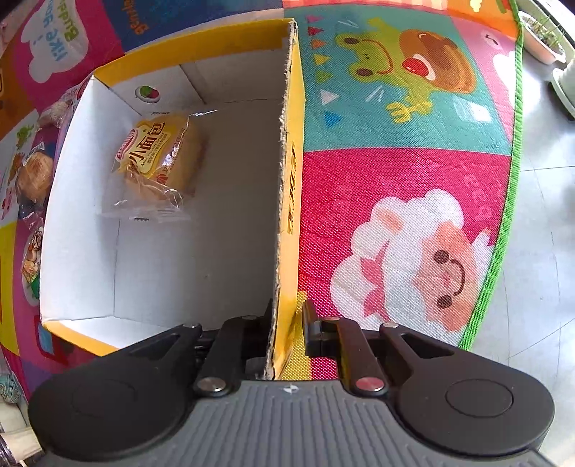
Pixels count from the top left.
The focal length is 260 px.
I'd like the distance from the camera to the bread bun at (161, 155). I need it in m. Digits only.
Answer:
0.154
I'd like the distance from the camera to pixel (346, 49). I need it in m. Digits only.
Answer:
0.192
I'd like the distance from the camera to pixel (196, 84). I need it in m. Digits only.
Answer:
0.150
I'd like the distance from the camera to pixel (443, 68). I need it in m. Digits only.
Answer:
0.181
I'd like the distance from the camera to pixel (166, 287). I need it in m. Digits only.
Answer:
0.177
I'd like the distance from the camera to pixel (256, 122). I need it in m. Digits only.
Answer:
0.180
